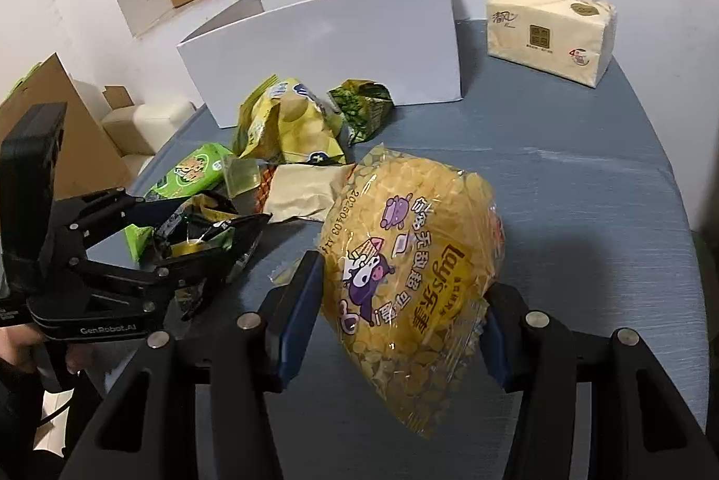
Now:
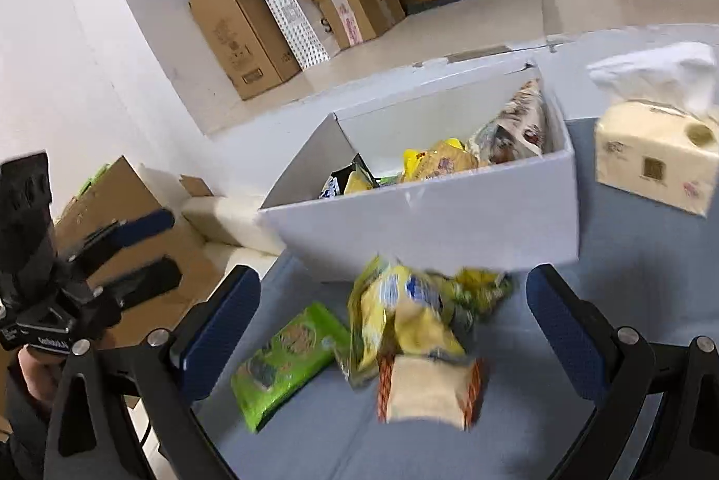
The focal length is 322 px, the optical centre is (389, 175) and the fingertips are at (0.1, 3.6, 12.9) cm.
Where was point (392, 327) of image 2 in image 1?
[276, 123]
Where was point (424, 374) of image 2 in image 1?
[303, 172]
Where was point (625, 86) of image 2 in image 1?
out of view
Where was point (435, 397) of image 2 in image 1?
[311, 188]
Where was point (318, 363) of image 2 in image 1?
[206, 184]
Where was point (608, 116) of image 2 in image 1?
out of view
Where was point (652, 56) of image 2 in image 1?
out of view
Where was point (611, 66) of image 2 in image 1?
out of view
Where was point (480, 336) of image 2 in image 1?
[360, 151]
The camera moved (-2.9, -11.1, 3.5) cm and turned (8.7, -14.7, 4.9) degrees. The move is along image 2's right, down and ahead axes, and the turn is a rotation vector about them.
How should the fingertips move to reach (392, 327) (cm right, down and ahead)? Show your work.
Same point in image 1: (276, 123)
Lens distortion: too large to triangulate
Estimated depth ≈ 21.7 cm
Right of the camera ≈ 0.2 cm
Down from the camera ≈ 11.1 cm
From the fingertips = (right, down, depth) - fingertips = (0.2, 11.1, 21.7) - (0.1, 3.6, 12.9) = (0.1, 7.5, 8.8) cm
Would closing now pinch that exact spot? no
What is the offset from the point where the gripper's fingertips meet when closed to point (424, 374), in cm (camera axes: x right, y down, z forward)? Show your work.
Same point in image 1: (303, 172)
Lens distortion: too large to triangulate
Estimated depth ≈ 21.1 cm
Right of the camera ≈ 2.7 cm
Down from the camera ≈ 15.1 cm
From the fingertips = (right, down, depth) - fingertips = (2.7, 15.1, 21.1) - (0.1, 3.6, 12.9) = (2.6, 11.5, 8.2) cm
Would closing now pinch that exact spot? no
